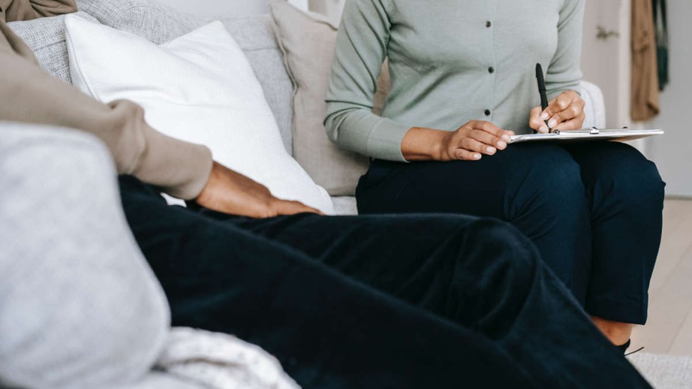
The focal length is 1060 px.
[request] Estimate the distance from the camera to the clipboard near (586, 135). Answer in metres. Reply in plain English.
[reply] Roughly 1.83 metres.
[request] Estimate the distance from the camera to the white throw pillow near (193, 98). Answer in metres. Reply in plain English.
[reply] Roughly 1.93 metres.
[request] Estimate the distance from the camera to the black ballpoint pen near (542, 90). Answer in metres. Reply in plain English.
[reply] Roughly 2.04 metres.
